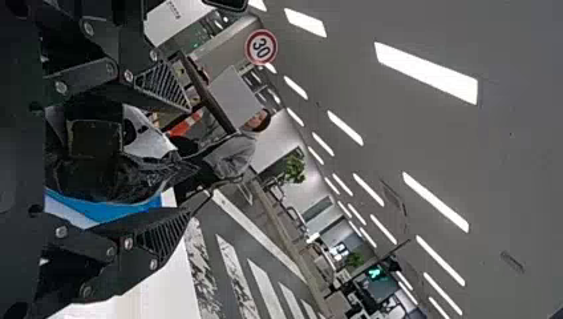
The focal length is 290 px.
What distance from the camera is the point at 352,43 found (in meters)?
3.706

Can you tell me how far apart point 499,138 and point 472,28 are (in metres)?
1.012

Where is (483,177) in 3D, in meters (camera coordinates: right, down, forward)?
(2.089, 0.204, 3.019)

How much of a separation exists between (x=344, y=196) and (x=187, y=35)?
576.0 centimetres

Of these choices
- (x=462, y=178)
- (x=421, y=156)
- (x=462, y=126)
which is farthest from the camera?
(x=421, y=156)

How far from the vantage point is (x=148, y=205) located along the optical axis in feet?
1.729

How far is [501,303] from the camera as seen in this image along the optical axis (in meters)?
4.588

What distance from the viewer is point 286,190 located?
324.42 inches

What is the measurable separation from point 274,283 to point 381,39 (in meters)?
3.499

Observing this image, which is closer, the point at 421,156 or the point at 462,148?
the point at 462,148

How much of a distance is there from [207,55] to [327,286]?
20.104 ft

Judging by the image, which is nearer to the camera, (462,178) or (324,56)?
(462,178)

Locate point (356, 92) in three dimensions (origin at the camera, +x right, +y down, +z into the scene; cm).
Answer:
(109.5, -102.1, 447.7)

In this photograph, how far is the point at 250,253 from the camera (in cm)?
413.2

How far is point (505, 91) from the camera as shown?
2166 millimetres

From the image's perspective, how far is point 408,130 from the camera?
3831 millimetres

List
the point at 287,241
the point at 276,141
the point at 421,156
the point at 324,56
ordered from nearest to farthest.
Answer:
the point at 421,156, the point at 324,56, the point at 287,241, the point at 276,141

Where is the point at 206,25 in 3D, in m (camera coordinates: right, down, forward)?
(-1.913, -3.181, 6.903)

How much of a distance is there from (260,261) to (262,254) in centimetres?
29.0

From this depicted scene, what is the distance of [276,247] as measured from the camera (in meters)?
6.212

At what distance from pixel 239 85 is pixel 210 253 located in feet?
5.776

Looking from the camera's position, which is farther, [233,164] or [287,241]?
[287,241]

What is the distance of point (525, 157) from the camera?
2.374m
